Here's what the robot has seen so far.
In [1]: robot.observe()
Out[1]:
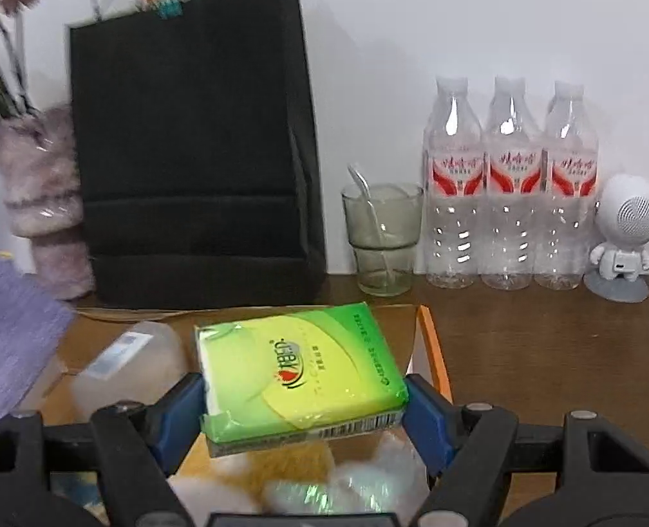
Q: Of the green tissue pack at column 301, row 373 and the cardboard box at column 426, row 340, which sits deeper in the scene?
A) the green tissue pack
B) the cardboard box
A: B
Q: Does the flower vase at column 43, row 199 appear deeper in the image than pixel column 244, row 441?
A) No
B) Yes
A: B
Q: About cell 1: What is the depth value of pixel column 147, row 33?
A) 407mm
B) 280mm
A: A
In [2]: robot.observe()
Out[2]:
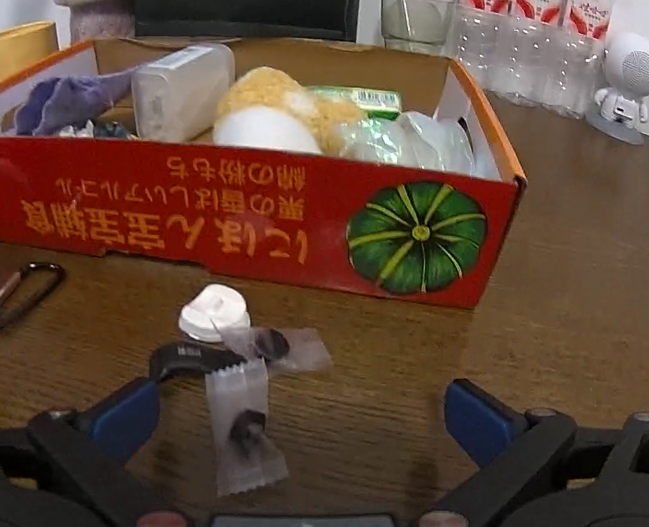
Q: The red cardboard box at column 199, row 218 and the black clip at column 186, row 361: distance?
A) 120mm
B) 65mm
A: B
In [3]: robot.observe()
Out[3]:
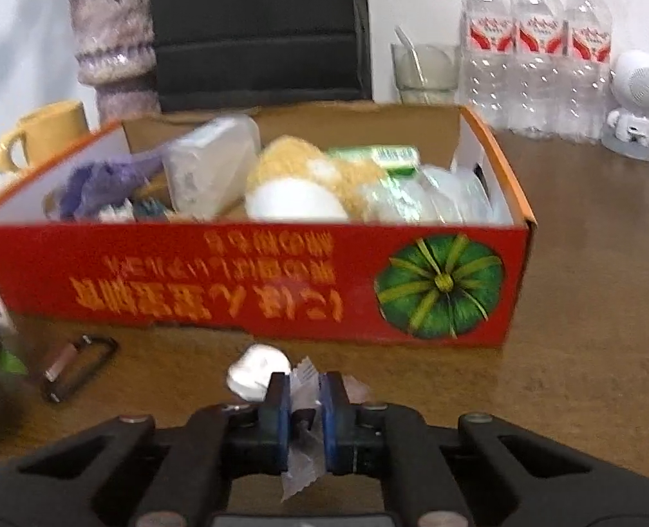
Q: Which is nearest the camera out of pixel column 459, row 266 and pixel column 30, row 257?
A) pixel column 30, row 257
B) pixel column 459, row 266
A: B
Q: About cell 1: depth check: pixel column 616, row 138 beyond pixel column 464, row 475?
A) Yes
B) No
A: A
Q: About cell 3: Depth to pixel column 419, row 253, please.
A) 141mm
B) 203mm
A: B
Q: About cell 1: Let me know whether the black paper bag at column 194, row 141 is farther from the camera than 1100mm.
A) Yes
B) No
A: B
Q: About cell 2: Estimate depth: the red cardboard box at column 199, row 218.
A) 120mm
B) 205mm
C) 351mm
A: B
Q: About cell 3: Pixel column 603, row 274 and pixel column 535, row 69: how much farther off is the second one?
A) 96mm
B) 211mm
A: B
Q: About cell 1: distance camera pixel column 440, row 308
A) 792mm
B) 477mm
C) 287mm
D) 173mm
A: B
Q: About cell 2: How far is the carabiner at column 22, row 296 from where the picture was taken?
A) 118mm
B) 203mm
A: B
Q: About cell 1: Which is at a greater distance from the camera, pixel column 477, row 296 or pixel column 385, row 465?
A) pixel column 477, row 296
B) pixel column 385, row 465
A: A
